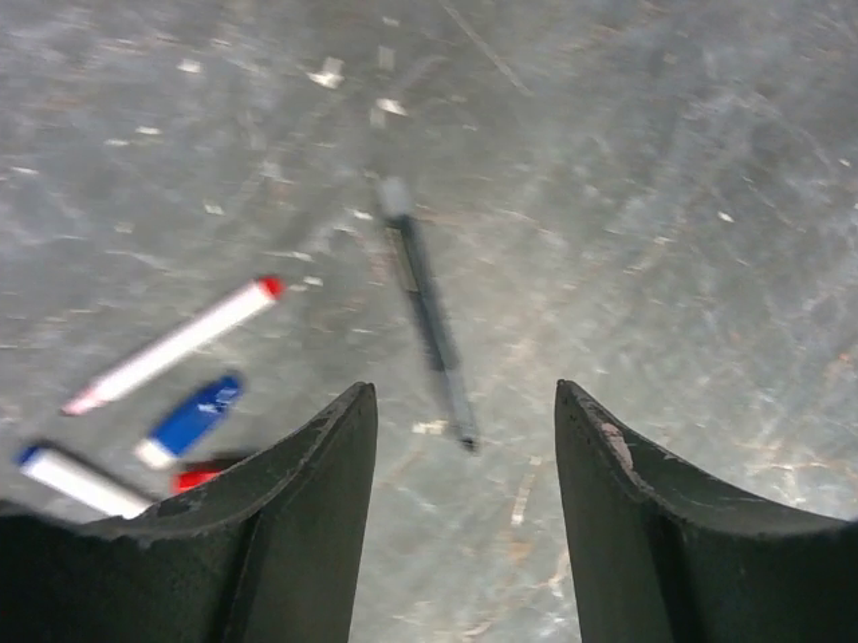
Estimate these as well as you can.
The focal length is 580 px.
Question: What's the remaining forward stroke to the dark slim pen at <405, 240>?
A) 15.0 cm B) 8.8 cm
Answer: B) 8.8 cm

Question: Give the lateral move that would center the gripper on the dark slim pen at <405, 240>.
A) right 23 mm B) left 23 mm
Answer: B) left 23 mm

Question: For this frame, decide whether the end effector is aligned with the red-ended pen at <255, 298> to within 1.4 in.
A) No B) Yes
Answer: A) No

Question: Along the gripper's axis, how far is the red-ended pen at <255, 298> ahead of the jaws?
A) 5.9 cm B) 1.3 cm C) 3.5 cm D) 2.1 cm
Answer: A) 5.9 cm

